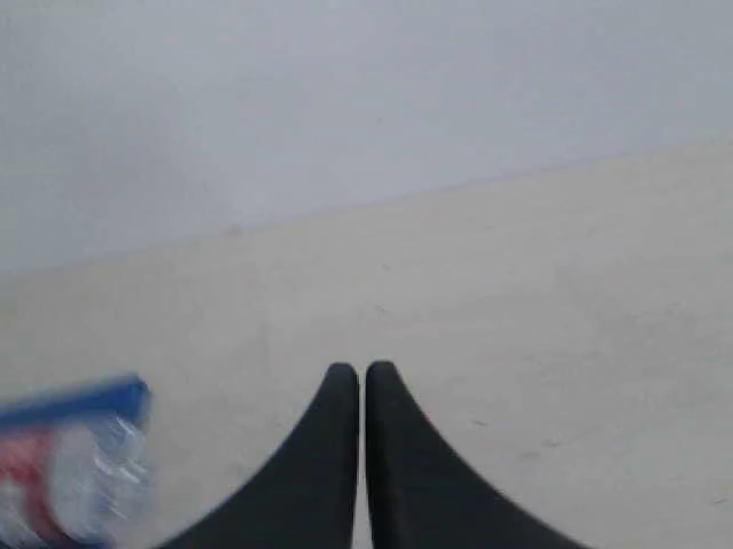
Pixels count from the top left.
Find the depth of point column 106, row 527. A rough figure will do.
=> 37 cm
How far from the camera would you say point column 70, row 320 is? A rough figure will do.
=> 61 cm
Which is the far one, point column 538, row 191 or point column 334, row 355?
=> point column 538, row 191
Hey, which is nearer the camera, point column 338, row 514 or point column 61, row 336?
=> point column 338, row 514
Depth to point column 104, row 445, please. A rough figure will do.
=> 44 cm
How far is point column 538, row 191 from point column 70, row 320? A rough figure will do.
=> 54 cm
